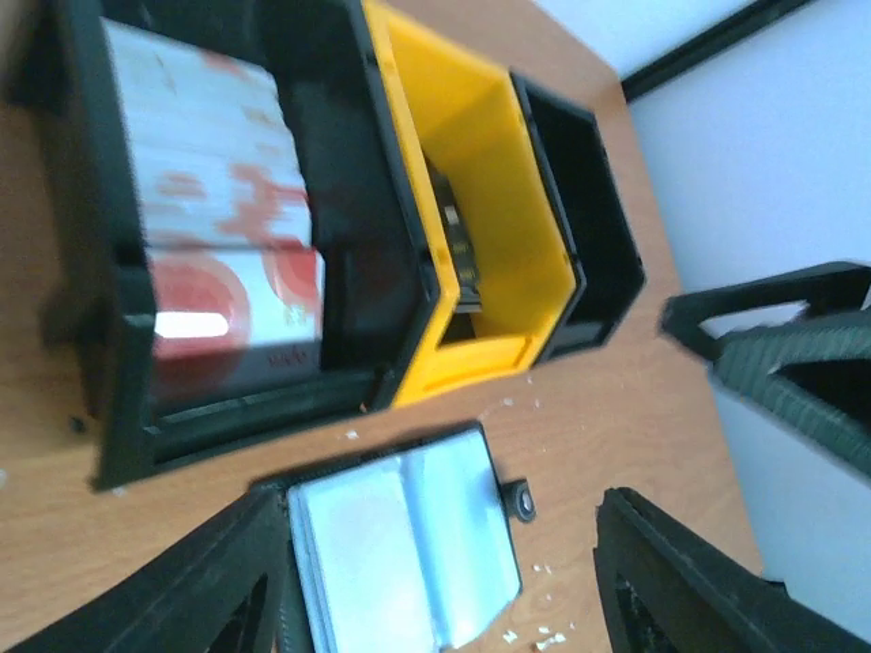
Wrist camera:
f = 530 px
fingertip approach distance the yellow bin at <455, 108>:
28cm
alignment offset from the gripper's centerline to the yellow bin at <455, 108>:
right: 1cm, up: 6cm
